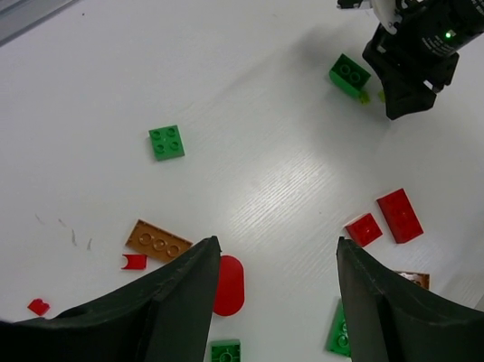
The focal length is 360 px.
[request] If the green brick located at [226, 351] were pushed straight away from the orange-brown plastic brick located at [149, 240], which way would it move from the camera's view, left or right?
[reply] Right
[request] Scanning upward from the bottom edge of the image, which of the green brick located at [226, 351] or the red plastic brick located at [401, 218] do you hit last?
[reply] The red plastic brick
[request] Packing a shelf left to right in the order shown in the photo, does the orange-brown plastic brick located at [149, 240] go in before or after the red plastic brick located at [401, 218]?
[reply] Before
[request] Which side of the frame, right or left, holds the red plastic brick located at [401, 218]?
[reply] Right
